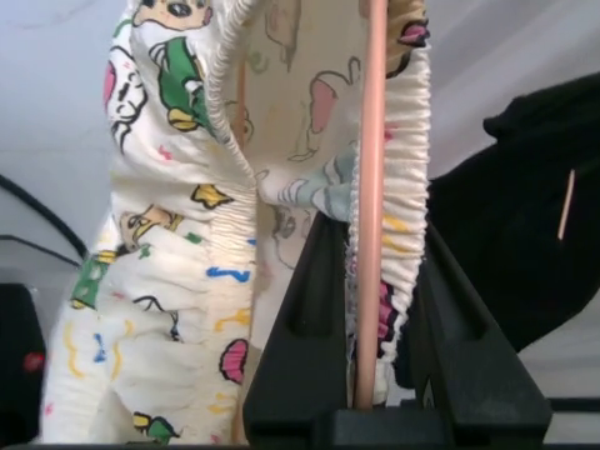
Roughly how far is pixel (6, 149) from pixel (26, 59) in the actual scene? Roughly is fine.
Answer: 11 inches.
Roughly how far is pixel (438, 69) from pixel (456, 75) in the actual scene? Roughly is fine.
Answer: 3 inches.
Roughly how far is pixel (49, 280) from pixel (1, 383) in the actual scene? Roughly is fine.
Answer: 7 inches.
